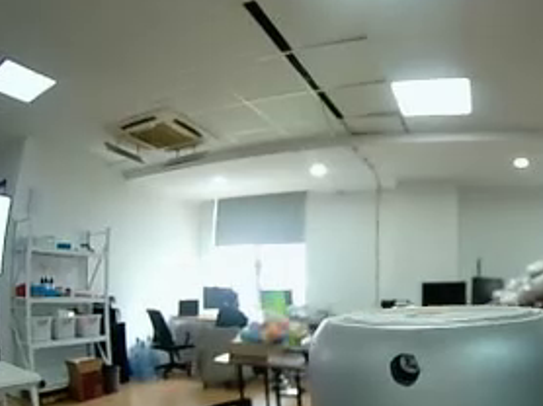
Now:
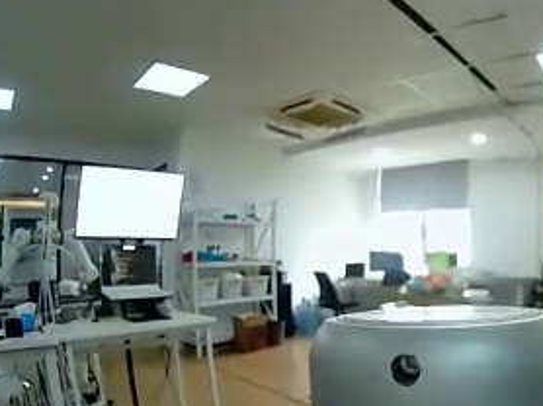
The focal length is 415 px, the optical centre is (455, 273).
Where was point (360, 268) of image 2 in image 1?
[194, 305]
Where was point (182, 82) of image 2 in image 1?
[29, 86]
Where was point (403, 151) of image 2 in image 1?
[241, 179]
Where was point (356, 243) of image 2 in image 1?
[189, 278]
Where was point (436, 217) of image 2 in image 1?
[271, 252]
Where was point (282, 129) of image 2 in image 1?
[121, 150]
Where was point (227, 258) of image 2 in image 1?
[60, 293]
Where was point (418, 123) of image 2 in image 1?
[259, 151]
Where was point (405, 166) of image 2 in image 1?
[242, 196]
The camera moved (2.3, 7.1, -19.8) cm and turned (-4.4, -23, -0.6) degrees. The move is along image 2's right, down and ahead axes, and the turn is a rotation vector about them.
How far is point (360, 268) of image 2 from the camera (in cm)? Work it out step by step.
In image 1: (194, 305)
Lens distortion: too large to triangulate
Depth ≈ 581.4 cm
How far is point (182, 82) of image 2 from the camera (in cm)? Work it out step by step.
In image 1: (29, 86)
Lens distortion: too large to triangulate
Depth ≈ 278.3 cm
